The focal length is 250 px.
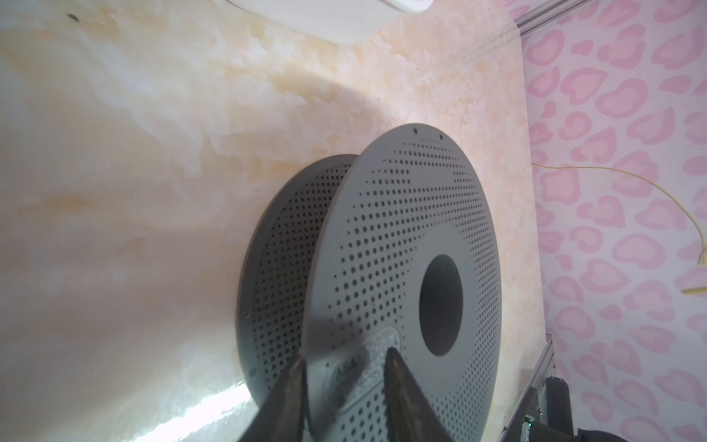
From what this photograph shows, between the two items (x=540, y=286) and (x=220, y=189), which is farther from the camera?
(x=540, y=286)

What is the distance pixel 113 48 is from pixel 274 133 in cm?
7.5

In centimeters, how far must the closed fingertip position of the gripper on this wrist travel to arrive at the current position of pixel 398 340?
2.9

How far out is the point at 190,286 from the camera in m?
0.12

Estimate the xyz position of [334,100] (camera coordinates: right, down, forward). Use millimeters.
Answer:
(-7, -85, 188)

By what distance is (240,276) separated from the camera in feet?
0.44

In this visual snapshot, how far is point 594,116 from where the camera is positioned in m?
0.55

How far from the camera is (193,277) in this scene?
121 millimetres

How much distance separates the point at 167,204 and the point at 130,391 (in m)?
0.07

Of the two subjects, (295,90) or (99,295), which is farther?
(295,90)

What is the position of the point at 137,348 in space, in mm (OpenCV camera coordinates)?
(-88, 51, 105)

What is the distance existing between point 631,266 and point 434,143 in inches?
27.50

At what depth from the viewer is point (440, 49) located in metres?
0.31

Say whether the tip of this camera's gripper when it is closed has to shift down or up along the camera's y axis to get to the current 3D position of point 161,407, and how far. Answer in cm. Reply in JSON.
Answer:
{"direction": "down", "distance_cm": 2.7}

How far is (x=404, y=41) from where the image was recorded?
256mm

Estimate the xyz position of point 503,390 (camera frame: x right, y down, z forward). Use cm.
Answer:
(24.9, 24.8, 38.6)

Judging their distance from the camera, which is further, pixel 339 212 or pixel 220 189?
pixel 220 189

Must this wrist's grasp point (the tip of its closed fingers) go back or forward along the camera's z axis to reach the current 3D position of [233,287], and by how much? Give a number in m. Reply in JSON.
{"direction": "forward", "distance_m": 0.038}

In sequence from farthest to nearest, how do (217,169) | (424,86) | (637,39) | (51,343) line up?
1. (637,39)
2. (424,86)
3. (217,169)
4. (51,343)

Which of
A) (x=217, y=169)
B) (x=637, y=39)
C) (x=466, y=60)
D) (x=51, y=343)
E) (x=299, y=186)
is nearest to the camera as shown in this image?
(x=51, y=343)

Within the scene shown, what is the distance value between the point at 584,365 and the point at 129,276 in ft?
2.92

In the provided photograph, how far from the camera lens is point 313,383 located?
0.08 metres

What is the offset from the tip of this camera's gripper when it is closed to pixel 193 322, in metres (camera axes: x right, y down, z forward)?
(-0.072, -0.005, 0.025)

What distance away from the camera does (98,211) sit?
10.0 centimetres

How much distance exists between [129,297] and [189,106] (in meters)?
0.09

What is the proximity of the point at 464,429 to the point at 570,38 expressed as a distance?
2.620 ft

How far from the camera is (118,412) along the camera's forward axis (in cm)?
10.1
